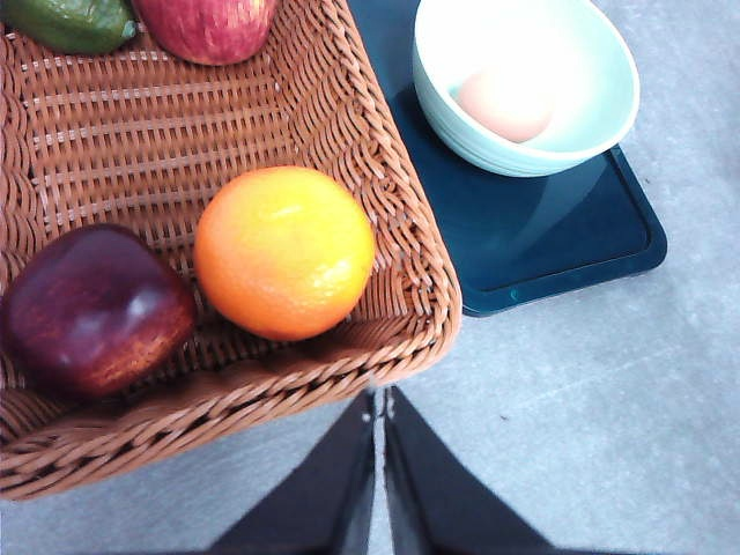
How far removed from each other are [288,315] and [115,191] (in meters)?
0.12

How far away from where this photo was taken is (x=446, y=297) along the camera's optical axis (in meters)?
0.22

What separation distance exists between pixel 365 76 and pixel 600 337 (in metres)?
0.20

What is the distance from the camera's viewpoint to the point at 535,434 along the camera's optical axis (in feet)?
0.93

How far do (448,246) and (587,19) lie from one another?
174 millimetres

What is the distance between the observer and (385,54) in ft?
1.15

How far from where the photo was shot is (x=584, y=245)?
1.093 feet

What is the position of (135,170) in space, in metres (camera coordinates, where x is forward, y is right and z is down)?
(0.266, -0.125, -0.053)

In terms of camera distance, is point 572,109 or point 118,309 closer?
point 118,309

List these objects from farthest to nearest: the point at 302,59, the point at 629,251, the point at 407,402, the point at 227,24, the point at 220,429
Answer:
1. the point at 629,251
2. the point at 302,59
3. the point at 227,24
4. the point at 220,429
5. the point at 407,402

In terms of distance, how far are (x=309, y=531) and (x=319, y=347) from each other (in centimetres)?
16.9

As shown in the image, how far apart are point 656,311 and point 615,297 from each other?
2.9 centimetres

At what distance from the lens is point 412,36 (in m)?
0.36

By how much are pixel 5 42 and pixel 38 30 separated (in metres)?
0.03

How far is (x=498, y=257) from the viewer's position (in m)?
0.31

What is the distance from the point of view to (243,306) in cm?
21.1

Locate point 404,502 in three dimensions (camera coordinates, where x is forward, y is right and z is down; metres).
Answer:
(0.087, 0.003, 0.037)

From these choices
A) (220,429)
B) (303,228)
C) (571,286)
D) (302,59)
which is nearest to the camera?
(220,429)

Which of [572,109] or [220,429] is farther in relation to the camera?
[572,109]

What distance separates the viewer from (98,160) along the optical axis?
0.862 feet

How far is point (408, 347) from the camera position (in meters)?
0.21

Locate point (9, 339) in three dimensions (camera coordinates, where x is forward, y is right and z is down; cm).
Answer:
(18.2, -12.9, 2.2)

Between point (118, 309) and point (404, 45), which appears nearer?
point (118, 309)
